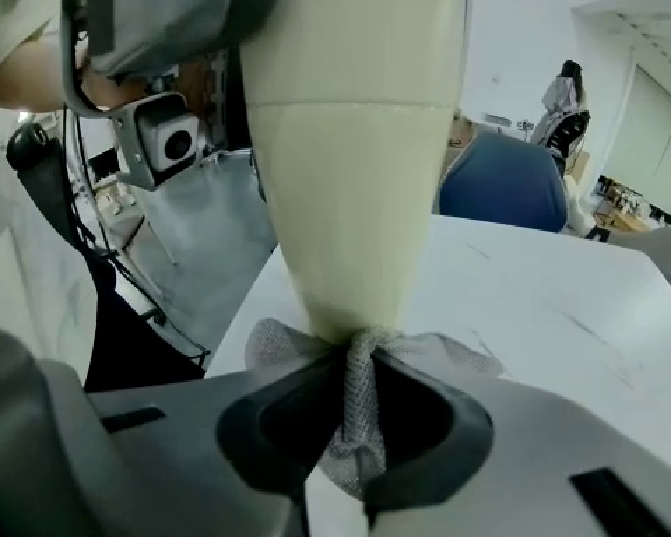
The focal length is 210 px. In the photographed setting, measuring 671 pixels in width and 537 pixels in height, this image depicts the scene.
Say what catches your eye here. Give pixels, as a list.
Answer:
- bunched grey mesh cloth (358, 404)

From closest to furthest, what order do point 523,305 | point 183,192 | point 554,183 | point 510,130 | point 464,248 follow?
1. point 523,305
2. point 464,248
3. point 554,183
4. point 510,130
5. point 183,192

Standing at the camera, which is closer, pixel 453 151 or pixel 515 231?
pixel 515 231

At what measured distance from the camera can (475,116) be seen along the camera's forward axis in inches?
58.14

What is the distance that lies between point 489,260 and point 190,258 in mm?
1697

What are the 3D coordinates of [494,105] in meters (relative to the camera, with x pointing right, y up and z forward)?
(1.687, 1.757, 1.497)

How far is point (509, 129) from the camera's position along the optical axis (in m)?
1.30

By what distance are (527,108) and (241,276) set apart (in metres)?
3.21

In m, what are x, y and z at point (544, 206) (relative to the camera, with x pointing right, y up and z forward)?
(0.656, 0.185, 0.457)

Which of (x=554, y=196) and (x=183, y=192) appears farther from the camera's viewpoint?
(x=183, y=192)

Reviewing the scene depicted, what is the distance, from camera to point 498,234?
9.09 inches

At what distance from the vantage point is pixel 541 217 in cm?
47.4

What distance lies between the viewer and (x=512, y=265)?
0.646 feet

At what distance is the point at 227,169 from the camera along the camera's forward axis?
2.44 meters

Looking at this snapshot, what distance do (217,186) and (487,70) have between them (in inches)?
125.88

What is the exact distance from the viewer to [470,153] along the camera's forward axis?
1.685ft

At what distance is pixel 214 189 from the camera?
6.892 ft

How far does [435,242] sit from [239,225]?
1.68 m
